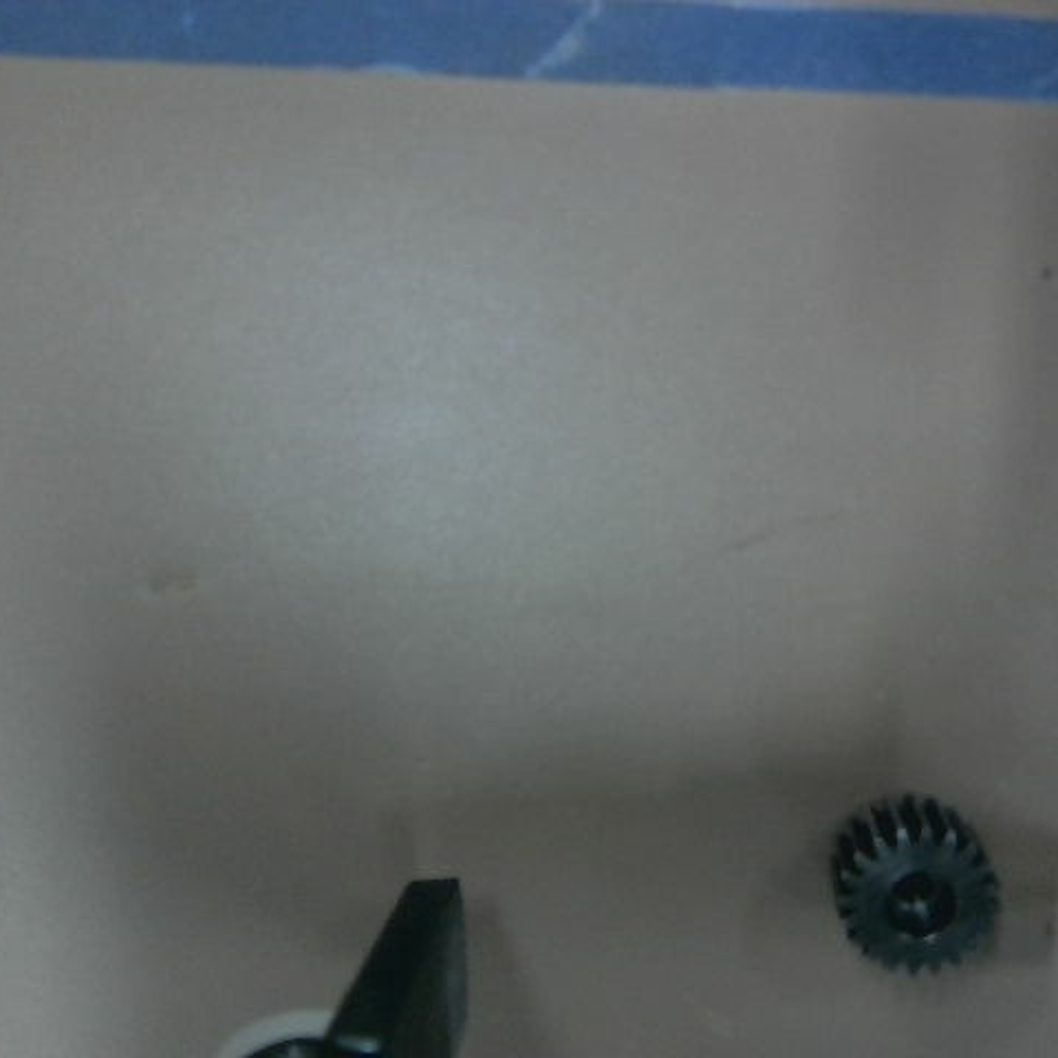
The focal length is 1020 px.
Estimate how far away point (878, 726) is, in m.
0.144
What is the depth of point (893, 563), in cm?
14.0
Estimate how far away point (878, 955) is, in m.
0.142
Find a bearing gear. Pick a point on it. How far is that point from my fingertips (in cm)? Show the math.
Where the fingertips would meet: pixel (761, 899), depth ~ 16.0 cm
Bearing gear: pixel (913, 876), depth ~ 14.1 cm
Ahead = object depth - fingertip depth = 14.1 - 16.0 = -1.9 cm
Right of the fingertips ~ 1.9 cm
Down from the fingertips ~ -1.0 cm
Distance = sqrt(ahead**2 + right**2 + down**2) = sqrt((-1.9)**2 + 1.9**2 + (-1.0)**2) = 2.9 cm
